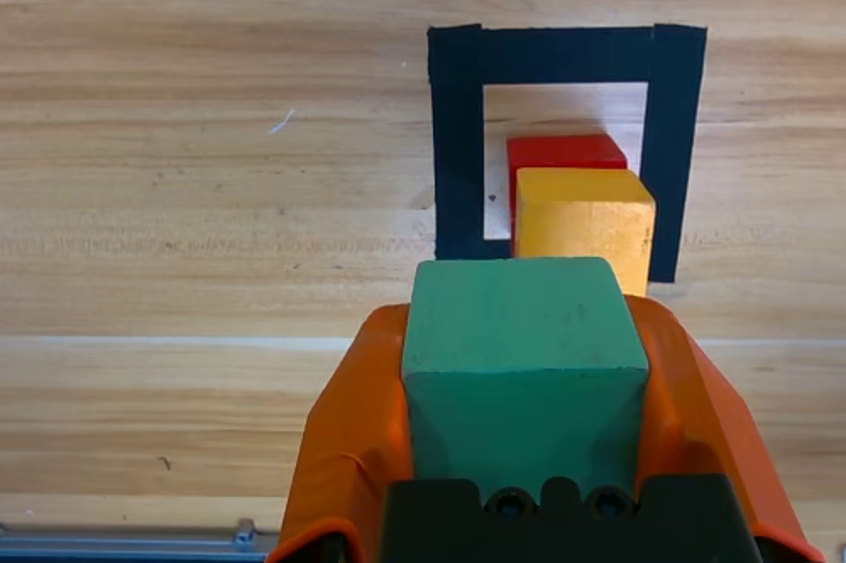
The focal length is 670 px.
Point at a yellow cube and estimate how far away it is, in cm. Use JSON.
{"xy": [574, 213], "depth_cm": 19.0}
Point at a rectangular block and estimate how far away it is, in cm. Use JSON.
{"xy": [527, 366], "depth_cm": 11.4}
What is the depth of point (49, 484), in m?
0.34
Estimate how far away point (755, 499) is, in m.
0.09
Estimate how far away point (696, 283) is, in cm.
28.4
